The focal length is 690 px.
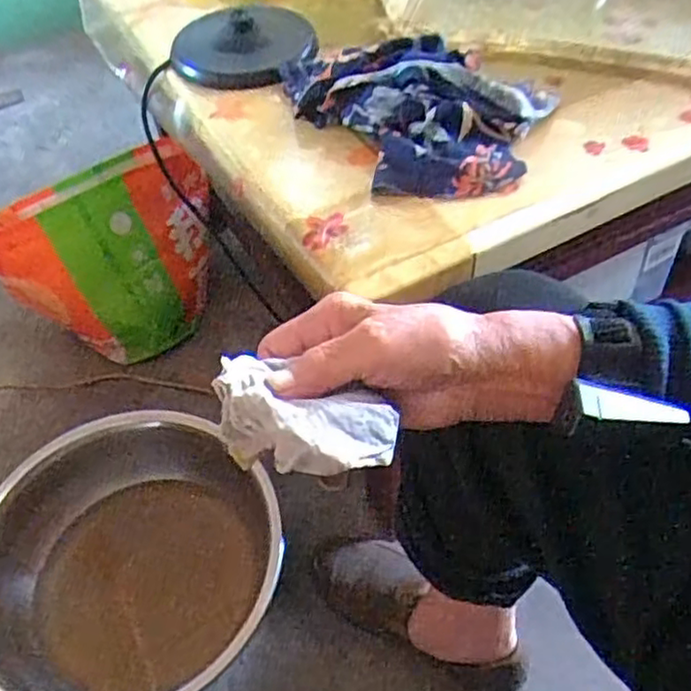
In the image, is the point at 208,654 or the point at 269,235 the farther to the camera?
the point at 208,654

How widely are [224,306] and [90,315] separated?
0.702 ft

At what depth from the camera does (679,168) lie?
23.96 inches

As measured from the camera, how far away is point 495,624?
73.3 cm

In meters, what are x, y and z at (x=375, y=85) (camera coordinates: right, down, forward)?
(0.027, -0.230, 0.614)

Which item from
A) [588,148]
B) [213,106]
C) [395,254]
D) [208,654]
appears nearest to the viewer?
[395,254]

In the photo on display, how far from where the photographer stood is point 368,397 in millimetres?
396

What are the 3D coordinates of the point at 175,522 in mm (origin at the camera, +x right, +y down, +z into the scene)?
(-236, 245, 960)

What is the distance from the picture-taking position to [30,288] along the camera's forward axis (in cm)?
104.3

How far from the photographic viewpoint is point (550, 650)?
0.78 metres

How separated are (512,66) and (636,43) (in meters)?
0.12

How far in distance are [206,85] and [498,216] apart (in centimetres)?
35.2

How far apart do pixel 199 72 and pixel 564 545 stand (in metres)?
0.56

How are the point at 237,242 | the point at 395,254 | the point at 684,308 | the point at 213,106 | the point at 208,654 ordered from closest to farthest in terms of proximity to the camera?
the point at 684,308
the point at 395,254
the point at 213,106
the point at 208,654
the point at 237,242

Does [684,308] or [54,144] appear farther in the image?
[54,144]

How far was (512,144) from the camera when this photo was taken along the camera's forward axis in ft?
1.99

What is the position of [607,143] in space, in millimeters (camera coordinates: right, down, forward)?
(230, -177, 608)

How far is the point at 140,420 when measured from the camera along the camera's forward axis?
91.2 cm

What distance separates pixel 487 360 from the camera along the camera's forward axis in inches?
15.72

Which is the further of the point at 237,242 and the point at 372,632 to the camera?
the point at 237,242

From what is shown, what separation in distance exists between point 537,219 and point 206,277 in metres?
0.69

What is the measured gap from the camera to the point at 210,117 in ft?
2.21

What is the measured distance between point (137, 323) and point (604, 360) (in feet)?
2.73
